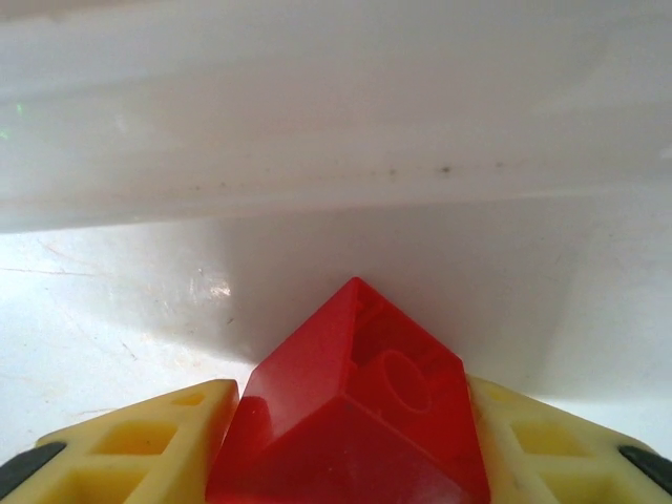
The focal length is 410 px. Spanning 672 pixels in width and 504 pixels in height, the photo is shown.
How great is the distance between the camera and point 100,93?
0.252ft

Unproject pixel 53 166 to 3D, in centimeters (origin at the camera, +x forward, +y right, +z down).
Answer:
(8.5, -5.9, -1.8)

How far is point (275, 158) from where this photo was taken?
0.255ft

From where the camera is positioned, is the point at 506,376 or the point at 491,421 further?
the point at 506,376

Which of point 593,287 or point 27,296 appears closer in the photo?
point 593,287

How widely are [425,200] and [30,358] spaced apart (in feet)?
0.375

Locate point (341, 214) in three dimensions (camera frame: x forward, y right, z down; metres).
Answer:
(0.081, 0.002, -0.007)

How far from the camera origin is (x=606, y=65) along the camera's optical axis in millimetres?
64

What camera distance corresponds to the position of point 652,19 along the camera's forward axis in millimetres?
60

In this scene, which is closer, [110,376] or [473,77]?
[473,77]

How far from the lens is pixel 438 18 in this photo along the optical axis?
2.52 inches

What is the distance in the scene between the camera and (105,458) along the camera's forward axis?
60 millimetres

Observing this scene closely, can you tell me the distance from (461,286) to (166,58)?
7.0 centimetres

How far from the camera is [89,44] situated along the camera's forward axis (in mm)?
73

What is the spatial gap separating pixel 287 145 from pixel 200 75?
0.019 m

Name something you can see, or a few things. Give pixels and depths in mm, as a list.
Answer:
- red plastic building brick [357,389]: 72 mm

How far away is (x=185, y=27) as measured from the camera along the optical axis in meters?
0.070

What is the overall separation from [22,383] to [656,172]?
162mm
